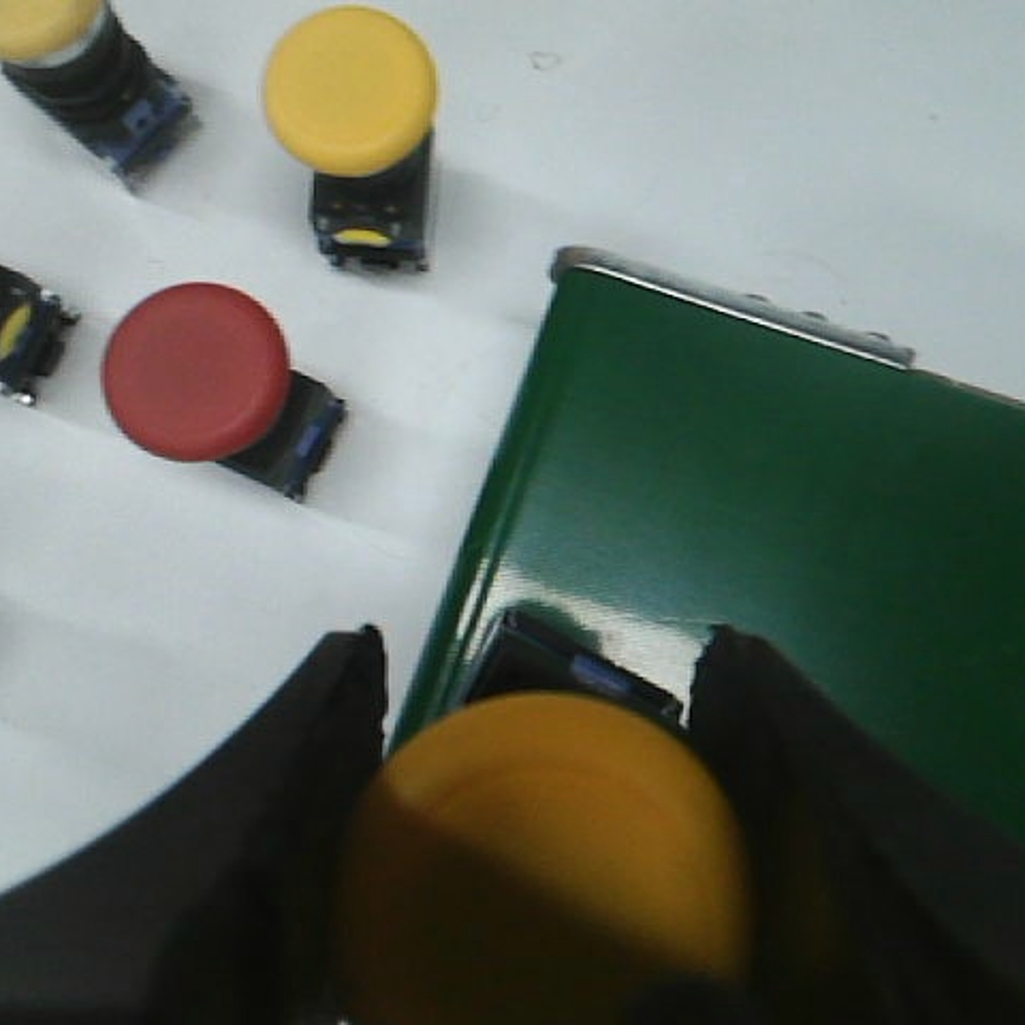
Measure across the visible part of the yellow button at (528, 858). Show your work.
Real size ≈ 3.8 cm
Endpoints: (344, 858), (744, 858)
Apparent size = 744 - 344 = 400 px
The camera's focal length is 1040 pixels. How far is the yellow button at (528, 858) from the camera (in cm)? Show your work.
Depth = focal length * real size / apparent size = 1040 * 3.8 / 400 = 9.9 cm
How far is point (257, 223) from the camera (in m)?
0.302
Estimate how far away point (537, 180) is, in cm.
30.7
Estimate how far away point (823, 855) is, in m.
0.089
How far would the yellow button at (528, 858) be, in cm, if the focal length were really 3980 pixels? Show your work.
Depth = focal length * real size / apparent size = 3980 * 3.8 / 400 = 37.8 cm
